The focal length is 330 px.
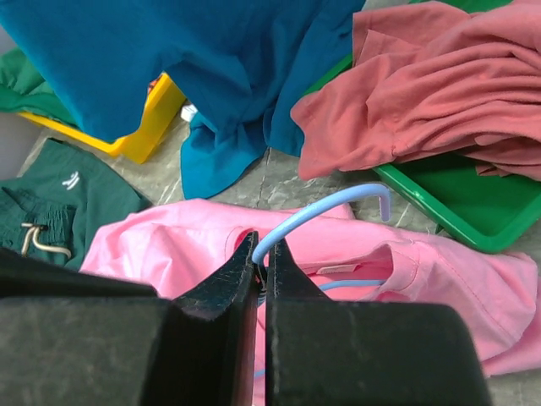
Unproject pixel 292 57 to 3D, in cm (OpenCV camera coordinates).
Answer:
(2.1, -18.9, 43.6)

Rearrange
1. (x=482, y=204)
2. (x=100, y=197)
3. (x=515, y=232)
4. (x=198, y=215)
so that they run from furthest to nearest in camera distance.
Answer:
1. (x=100, y=197)
2. (x=198, y=215)
3. (x=482, y=204)
4. (x=515, y=232)

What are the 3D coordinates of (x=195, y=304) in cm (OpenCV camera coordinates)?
(-1.8, 2.2, 7.1)

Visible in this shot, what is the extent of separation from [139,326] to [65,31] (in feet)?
0.908

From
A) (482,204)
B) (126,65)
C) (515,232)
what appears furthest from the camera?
(482,204)

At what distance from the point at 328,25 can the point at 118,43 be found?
287mm

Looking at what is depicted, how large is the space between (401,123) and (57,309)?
0.993ft

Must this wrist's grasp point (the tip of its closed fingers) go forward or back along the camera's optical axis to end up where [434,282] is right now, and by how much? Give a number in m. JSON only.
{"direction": "forward", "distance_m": 0.064}

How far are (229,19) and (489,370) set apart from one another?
0.405 m

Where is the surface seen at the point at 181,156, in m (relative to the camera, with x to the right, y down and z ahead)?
(-0.133, -0.063, 0.462)

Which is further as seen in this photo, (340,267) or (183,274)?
(183,274)

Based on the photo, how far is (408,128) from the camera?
0.946 ft

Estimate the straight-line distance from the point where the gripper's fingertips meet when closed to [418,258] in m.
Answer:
0.118

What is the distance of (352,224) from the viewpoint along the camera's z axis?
303 millimetres

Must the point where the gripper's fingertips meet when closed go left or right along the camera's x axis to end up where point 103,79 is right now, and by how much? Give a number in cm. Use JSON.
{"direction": "left", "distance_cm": 13.3}

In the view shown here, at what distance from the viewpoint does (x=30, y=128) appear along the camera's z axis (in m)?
0.662

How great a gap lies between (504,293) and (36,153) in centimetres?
74.8

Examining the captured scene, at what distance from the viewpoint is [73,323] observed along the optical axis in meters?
0.032

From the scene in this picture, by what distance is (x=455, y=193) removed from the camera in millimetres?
329

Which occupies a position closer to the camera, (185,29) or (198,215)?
(185,29)

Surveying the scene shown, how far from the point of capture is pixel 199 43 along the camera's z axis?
0.344 m

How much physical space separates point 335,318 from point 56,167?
0.649m

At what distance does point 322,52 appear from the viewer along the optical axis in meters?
0.427

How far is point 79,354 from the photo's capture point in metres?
0.031

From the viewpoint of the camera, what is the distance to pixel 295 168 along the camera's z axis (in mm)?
409

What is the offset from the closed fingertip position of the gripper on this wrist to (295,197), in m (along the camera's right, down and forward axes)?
(0.027, -0.023, 0.244)
